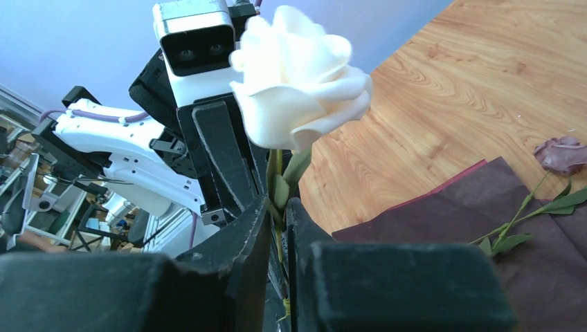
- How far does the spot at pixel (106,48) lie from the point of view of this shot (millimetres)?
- 629 mm
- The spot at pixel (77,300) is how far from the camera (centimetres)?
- 3.1 cm
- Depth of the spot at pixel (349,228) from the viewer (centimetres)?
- 49.2 cm
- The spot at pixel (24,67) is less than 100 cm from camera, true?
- Yes
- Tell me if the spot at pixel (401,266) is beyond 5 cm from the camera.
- No
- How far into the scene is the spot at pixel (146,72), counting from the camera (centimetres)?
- 23.7 cm
